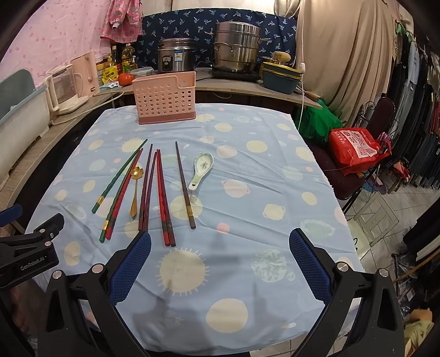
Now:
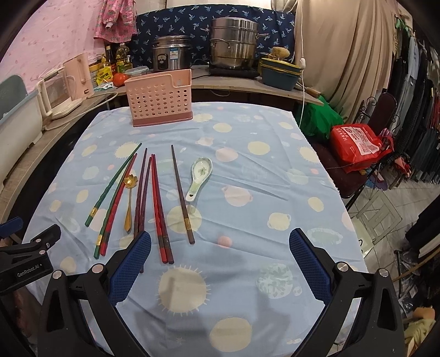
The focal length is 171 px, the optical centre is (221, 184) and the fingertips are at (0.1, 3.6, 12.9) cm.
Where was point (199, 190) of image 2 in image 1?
[201, 182]
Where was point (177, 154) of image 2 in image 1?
[180, 150]
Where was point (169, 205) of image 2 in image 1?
[173, 195]
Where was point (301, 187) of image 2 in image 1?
[296, 182]
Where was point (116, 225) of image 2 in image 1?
[122, 211]
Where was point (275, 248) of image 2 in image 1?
[270, 235]
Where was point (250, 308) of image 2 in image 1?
[245, 290]
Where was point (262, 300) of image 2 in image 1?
[257, 283]
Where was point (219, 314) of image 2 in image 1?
[216, 295]
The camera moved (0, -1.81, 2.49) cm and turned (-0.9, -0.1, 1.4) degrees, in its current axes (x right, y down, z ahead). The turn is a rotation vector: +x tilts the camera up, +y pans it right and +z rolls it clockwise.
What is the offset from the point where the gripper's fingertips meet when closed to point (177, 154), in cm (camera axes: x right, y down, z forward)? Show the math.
Match in image 1: (180, 150)
Lens distortion: small
Corrected for the turn = (180, 150) rotated by (0.9, 0.1, -1.4) degrees = (179, 148)
Shift in y = 148 − 154 = -6 px, too small to triangulate
Depth by eye ≈ 35.4 cm
Right of the camera ≈ -9.5 cm
Down from the camera ≈ -6.5 cm
Offset = (right, down, depth) − fingertips = (-9.5, -6.5, 35.4) − (0.1, 3.6, 12.9) = (-9.6, -10.1, 22.5) cm
Would the fingertips close on that exact spot? no
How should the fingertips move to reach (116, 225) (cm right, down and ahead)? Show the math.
Match in image 1: (122, 211)
Lens distortion: too large to triangulate
Depth by eye ≈ 23.1 cm
Right of the camera ≈ -16.8 cm
Down from the camera ≈ 6.6 cm
Offset = (right, down, depth) − fingertips = (-16.8, 6.6, 23.1) − (0.1, 3.6, 12.9) = (-16.9, 3.0, 10.2) cm
Would the fingertips close on that exact spot? no
